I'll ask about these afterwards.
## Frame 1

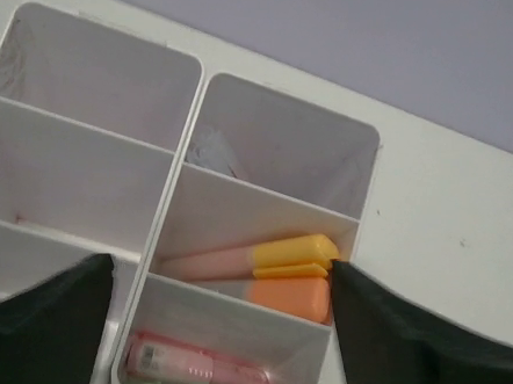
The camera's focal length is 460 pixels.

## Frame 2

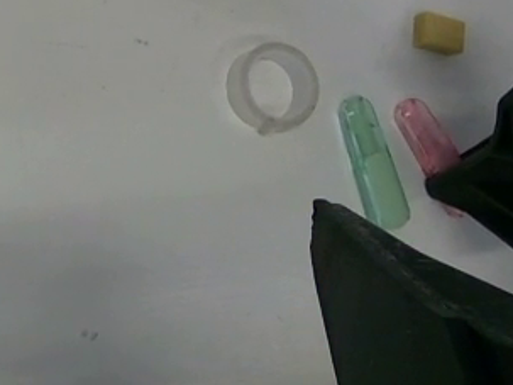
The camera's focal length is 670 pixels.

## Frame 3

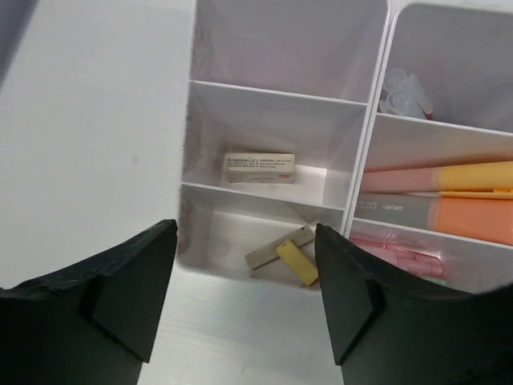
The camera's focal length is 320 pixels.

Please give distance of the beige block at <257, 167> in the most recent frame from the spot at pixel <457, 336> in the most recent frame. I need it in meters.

About 0.195 m apart.

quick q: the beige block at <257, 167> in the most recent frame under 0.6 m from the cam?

Yes

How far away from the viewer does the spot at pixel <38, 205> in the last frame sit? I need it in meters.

0.275 m, roughly.

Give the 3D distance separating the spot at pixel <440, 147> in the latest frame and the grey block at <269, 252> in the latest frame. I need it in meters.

Estimated: 0.137 m.

